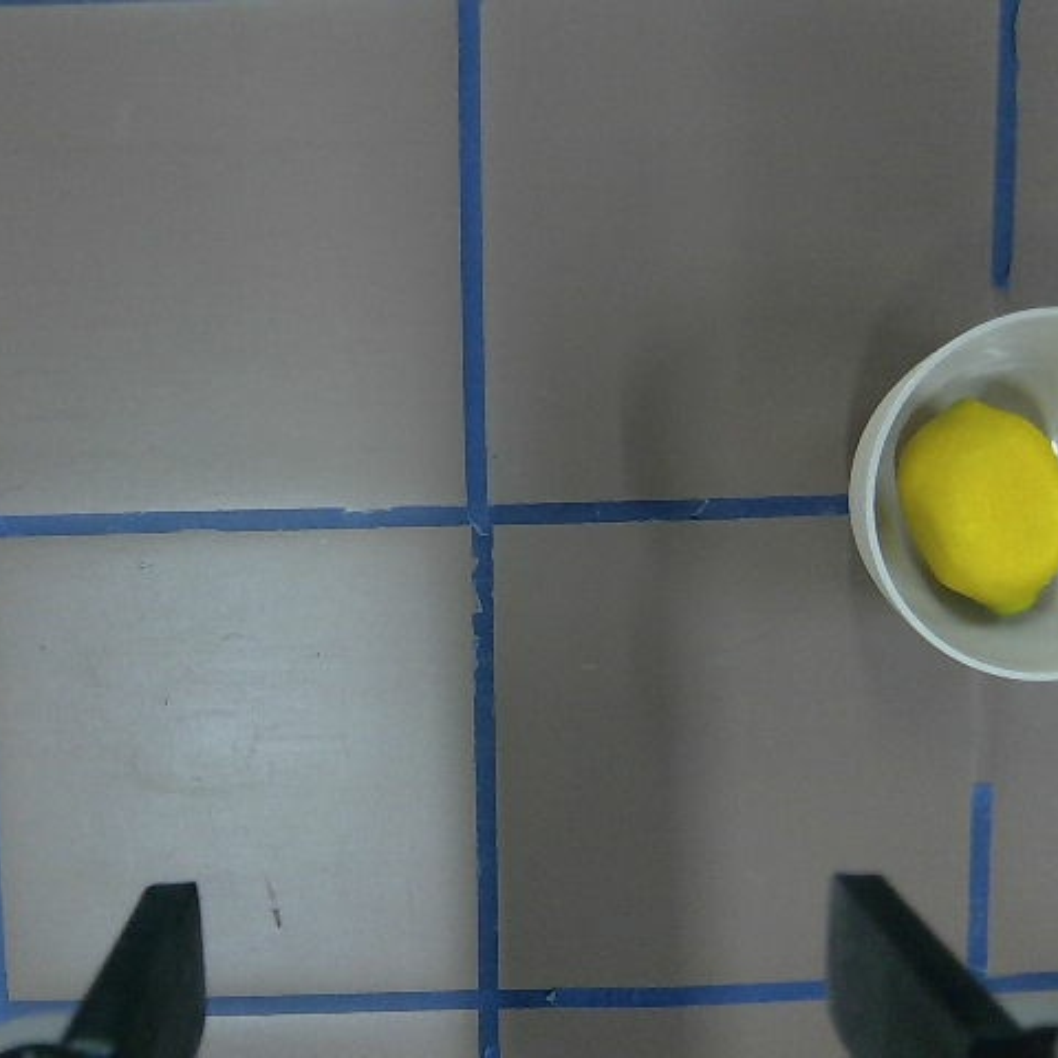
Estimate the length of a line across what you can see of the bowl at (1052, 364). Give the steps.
Real span: about 14.1 cm
Edges: (988, 322), (988, 671)
Span in pixels = 671 - 322 = 349 px
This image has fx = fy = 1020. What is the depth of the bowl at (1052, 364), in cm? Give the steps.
Distance = focal length * real span / span in pixels = 1020 * 14.1 / 349 = 41.2 cm
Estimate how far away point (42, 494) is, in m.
0.478
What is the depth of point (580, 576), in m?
0.482
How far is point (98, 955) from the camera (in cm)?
50.0
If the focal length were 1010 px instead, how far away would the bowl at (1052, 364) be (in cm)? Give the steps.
Distance = focal length * real span / span in pixels = 1010 * 14.1 / 349 = 40.8 cm
